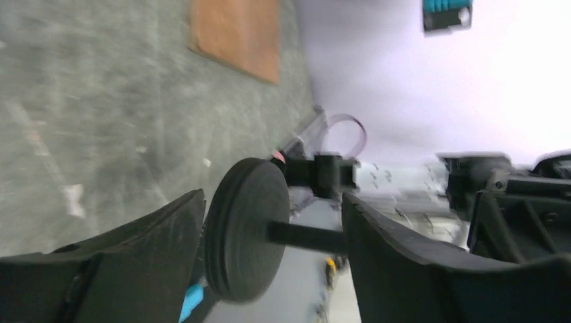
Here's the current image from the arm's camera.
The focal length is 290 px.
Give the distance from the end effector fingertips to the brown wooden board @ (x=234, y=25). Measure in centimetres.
Around 36.9cm to the brown wooden board @ (x=234, y=25).
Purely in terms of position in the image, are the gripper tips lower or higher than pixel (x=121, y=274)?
In the image, the gripper tips appear higher than pixel (x=121, y=274).
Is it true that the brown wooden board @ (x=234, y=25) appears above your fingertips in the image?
Yes.
